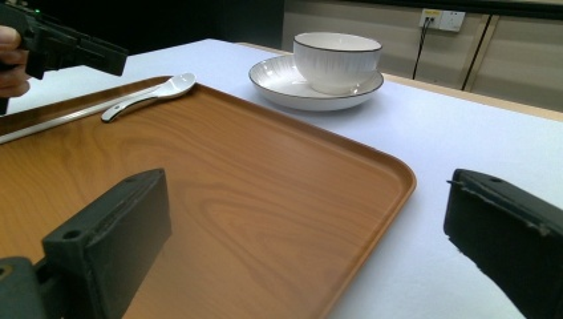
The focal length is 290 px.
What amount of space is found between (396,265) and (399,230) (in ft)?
0.101

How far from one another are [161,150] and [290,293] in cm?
18.5

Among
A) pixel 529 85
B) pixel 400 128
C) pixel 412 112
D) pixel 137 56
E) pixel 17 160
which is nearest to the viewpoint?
pixel 17 160

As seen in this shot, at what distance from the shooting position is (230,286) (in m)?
0.165

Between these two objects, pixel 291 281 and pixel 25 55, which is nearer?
pixel 291 281

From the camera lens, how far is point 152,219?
3.09 inches

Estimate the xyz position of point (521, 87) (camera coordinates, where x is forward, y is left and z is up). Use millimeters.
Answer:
(1257, -1054, 316)

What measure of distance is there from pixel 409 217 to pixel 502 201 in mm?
155

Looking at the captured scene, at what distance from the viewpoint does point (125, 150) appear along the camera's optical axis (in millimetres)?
276

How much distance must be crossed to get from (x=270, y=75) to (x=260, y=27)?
40.07 inches

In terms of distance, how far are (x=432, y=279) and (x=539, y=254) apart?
128 mm

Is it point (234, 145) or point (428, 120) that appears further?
point (428, 120)

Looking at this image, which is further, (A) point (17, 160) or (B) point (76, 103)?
(B) point (76, 103)

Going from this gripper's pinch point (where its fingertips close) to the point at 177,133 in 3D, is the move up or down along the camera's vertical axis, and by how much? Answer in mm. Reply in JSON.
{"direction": "up", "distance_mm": 33}

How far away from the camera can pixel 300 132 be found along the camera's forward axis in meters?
0.307

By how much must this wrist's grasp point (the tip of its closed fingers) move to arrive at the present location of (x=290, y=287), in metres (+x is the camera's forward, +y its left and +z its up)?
(0.052, 0.004, -0.067)

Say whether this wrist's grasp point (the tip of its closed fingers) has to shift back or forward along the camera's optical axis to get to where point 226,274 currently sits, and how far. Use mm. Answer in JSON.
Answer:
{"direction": "forward", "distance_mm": 58}

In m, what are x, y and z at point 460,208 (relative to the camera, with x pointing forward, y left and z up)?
(0.084, -0.052, -0.014)

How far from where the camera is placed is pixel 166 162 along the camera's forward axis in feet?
0.855

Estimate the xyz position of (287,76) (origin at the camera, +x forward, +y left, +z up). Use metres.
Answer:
(0.447, -0.010, 0.128)

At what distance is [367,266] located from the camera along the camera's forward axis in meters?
0.181

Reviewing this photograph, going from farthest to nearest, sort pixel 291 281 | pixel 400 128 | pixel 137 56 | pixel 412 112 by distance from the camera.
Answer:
pixel 137 56 > pixel 412 112 > pixel 400 128 > pixel 291 281

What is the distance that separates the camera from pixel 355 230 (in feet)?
0.659

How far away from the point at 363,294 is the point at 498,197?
0.116 m

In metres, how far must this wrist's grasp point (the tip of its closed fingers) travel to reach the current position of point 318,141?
0.186

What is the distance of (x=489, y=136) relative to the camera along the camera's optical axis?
31.9 cm

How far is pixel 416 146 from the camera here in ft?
0.983
